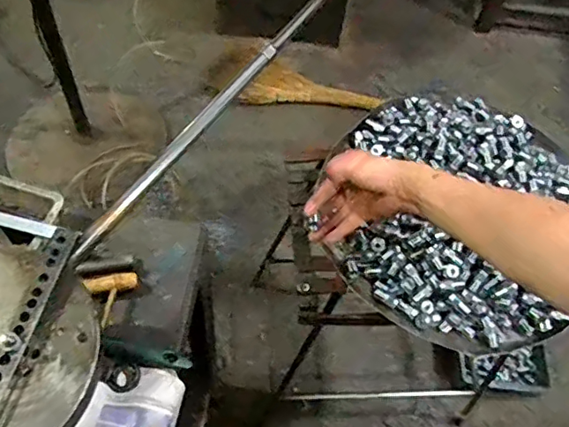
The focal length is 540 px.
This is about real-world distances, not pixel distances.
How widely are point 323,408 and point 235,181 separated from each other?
26.75 inches

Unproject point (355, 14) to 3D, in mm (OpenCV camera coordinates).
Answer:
(287, -811, 2194)

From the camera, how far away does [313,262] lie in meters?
0.708

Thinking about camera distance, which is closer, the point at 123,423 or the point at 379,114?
the point at 123,423

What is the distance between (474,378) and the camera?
1.227m

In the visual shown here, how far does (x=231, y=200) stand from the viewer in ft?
5.129

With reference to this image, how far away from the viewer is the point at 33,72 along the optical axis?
1.716 meters

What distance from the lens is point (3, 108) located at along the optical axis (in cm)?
178.2

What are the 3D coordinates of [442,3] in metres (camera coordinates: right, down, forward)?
(0.634, -0.846, 2.173)

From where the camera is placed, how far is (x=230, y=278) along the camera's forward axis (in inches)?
56.41

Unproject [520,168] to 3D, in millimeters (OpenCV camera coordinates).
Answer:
(324, -61, 745)

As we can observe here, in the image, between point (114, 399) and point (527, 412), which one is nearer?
point (114, 399)

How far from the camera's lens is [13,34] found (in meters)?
1.663

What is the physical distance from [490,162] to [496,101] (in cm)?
153.5

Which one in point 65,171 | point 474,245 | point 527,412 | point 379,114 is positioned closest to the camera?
point 474,245

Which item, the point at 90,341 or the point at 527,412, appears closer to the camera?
the point at 90,341

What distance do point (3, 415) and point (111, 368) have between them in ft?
0.512

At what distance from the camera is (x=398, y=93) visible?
1.926 m

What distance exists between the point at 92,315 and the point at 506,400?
1.134 meters

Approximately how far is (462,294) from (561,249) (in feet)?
0.827

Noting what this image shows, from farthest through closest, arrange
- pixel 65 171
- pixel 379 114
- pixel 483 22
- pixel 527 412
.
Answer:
pixel 483 22 > pixel 65 171 > pixel 527 412 > pixel 379 114

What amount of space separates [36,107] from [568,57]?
1.843m

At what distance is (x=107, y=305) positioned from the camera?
558 mm
